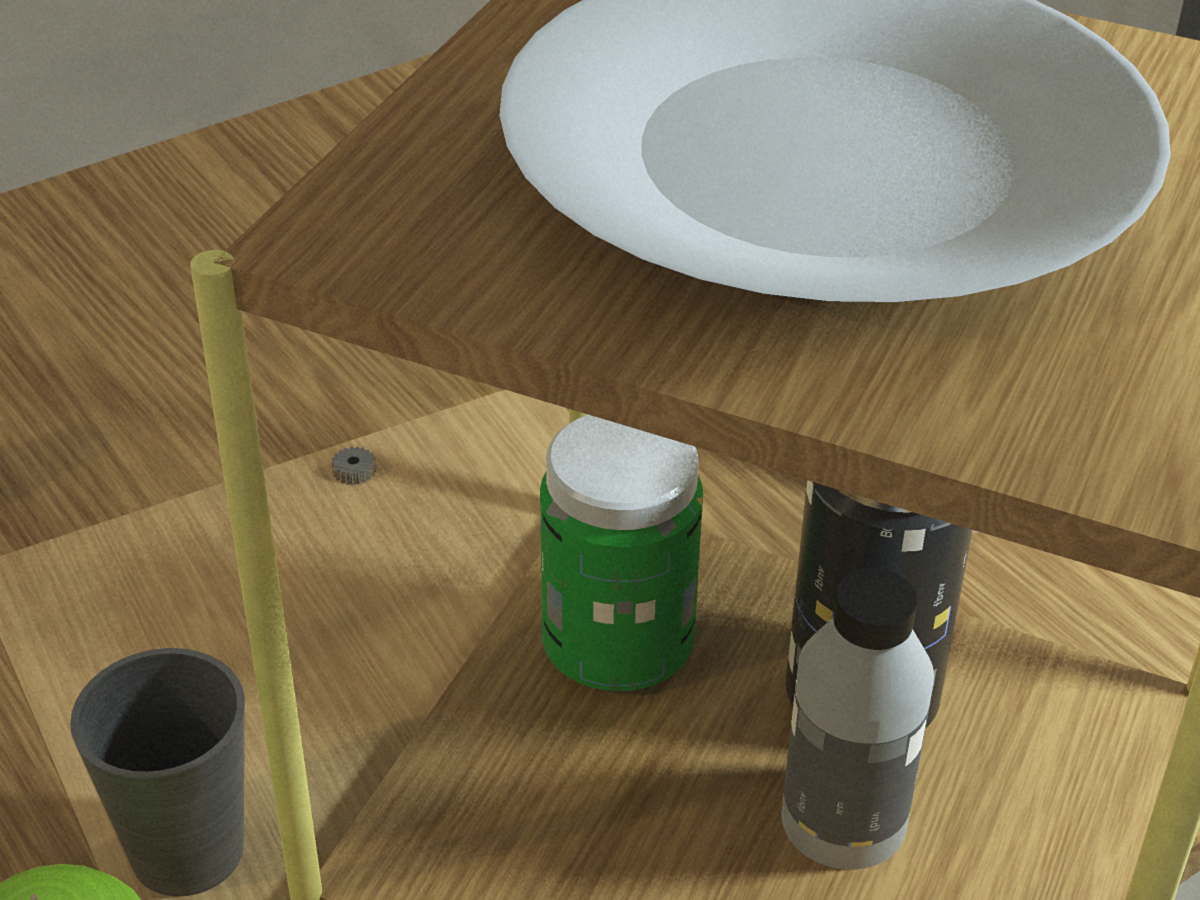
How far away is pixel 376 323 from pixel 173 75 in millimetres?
2685

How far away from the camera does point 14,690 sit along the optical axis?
87.0cm

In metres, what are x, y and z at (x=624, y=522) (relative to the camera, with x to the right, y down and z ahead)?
(0.010, 0.030, 0.782)

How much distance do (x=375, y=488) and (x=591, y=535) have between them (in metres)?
0.217

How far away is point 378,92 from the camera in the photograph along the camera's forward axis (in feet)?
4.178

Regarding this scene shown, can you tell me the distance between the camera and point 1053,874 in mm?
779

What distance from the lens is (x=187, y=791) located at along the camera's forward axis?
2.407 ft

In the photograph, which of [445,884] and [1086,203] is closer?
[1086,203]

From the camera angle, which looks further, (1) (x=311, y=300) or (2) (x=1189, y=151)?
(2) (x=1189, y=151)

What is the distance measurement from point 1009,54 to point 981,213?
0.283 ft

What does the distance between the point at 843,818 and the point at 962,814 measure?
0.070 m

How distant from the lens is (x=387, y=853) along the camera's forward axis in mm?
784

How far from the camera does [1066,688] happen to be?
0.856m

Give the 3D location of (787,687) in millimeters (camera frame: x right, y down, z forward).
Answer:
(82, 104, 843)

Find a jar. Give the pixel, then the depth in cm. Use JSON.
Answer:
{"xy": [619, 554], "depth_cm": 79.0}

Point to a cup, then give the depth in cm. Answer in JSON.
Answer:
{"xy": [159, 731], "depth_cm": 79.0}

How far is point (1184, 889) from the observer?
6.273 ft

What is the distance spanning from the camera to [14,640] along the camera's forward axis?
35.16 inches
